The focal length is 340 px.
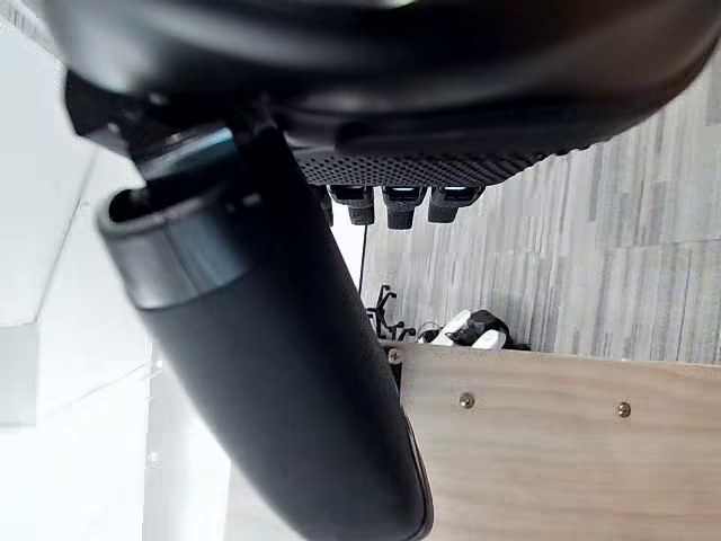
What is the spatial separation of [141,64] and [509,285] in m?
1.37

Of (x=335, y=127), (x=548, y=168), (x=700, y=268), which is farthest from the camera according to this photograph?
(x=548, y=168)

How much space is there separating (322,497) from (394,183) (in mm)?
71

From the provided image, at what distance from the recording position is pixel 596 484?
0.483 ft

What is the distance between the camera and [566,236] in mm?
1123

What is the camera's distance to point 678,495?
5.91 inches

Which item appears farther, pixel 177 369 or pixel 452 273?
pixel 452 273

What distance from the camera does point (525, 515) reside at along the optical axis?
0.476 ft

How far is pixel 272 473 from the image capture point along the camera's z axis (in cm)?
6.1

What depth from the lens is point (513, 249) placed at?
1289mm

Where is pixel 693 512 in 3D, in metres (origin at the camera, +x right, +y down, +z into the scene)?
(0.149, 0.109, 0.148)

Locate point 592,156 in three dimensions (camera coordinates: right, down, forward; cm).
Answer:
(68.9, -36.1, 104.1)

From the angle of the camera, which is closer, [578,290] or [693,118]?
[693,118]

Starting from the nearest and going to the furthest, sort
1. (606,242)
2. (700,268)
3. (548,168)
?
(700,268) → (606,242) → (548,168)

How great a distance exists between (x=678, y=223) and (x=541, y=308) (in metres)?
0.47

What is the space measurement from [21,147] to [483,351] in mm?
2180

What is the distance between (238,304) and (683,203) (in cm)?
104.7

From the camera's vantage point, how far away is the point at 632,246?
88.9 centimetres

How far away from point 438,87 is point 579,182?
1266 mm

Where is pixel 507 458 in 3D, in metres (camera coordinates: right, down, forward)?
(0.062, 0.082, 0.151)

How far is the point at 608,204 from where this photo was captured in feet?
3.19

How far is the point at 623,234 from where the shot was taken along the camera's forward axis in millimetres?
918
